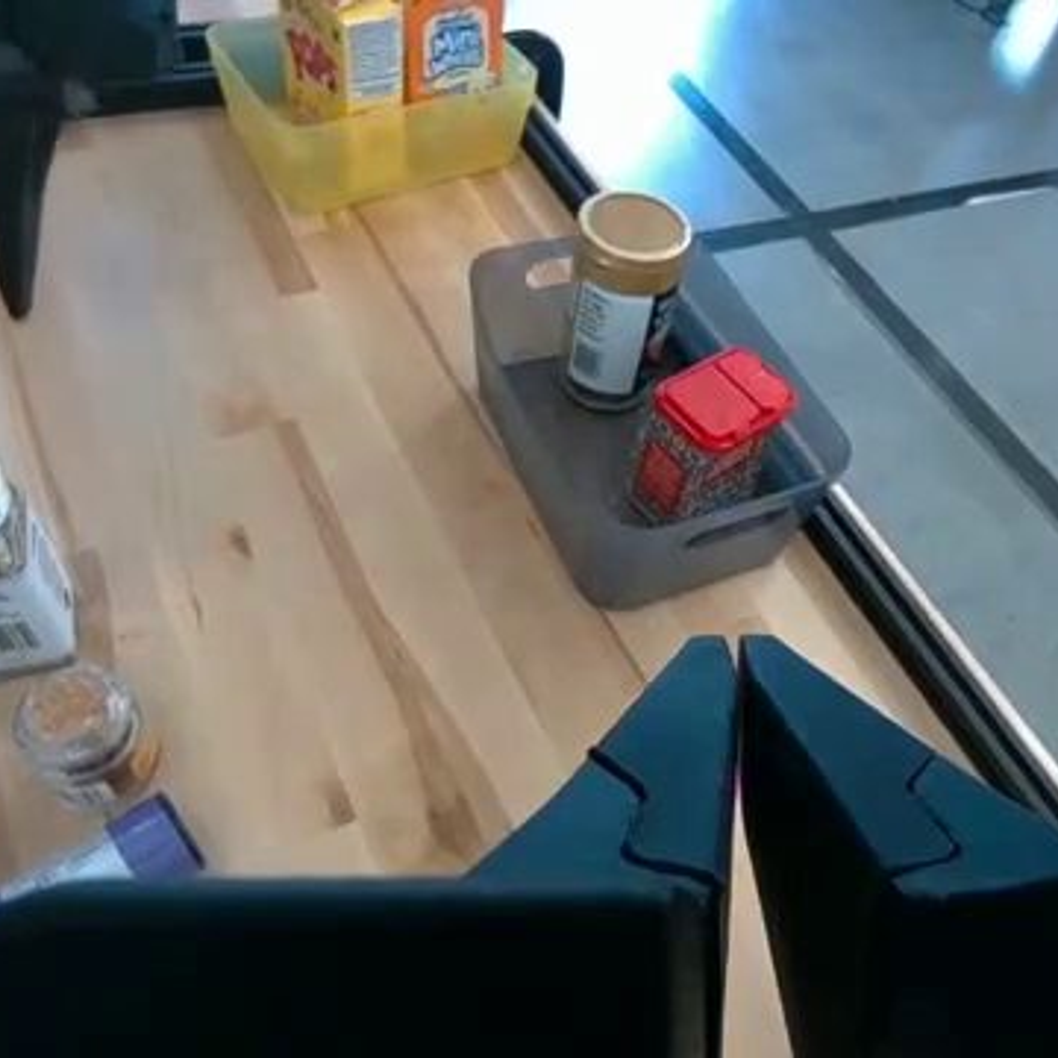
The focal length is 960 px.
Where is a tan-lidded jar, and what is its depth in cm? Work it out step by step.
Location: (639, 233)
Endpoints: (613, 408), (639, 196)
Size in pixels = sqrt((639 - 613)**2 + (408 - 196)**2) = 214 px
Real size ~ 11.6 cm
Depth = focal length * real size / size in pixels = 960 * 11.6 / 214 = 52.0 cm
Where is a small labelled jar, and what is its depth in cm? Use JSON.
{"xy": [89, 747], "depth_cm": 34.5}
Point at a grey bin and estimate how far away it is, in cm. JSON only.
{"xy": [639, 559], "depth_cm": 44.5}
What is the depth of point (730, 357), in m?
0.482
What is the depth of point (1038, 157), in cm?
264.9
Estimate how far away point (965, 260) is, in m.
2.278
